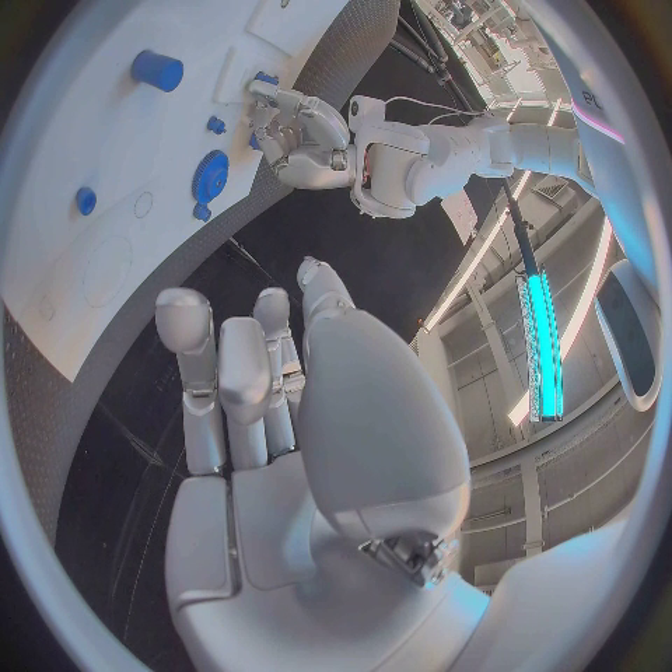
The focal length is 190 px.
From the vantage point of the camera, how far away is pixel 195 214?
0.205 meters

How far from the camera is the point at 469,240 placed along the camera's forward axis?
1.012 m

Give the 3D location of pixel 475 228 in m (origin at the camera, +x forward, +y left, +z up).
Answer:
(1.001, -1.011, 0.592)

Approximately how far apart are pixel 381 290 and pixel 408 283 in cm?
18.0

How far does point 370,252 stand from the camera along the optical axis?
1.029 metres

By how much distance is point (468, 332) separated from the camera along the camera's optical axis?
2636 millimetres

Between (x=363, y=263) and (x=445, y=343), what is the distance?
2.628 m

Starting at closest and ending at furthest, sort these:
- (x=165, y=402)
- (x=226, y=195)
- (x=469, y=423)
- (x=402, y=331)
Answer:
1. (x=226, y=195)
2. (x=165, y=402)
3. (x=402, y=331)
4. (x=469, y=423)

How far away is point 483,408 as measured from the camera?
2287mm

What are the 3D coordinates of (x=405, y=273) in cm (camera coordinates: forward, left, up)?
(109.5, -47.1, 30.7)

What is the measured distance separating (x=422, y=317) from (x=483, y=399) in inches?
90.37

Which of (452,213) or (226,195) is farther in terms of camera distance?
(452,213)

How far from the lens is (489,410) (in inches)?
86.65

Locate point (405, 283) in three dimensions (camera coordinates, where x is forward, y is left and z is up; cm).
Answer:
(112.2, -47.9, 26.3)

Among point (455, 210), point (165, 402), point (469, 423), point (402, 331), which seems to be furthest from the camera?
point (469, 423)

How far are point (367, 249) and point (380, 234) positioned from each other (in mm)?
101

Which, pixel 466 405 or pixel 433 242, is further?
pixel 466 405

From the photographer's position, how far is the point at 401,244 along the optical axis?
1010mm

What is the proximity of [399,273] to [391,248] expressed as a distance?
14.4 cm

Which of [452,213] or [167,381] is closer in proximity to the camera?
[167,381]

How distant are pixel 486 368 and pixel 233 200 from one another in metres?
3.489

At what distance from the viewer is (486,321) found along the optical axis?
204.9 cm

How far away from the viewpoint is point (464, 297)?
254.0cm
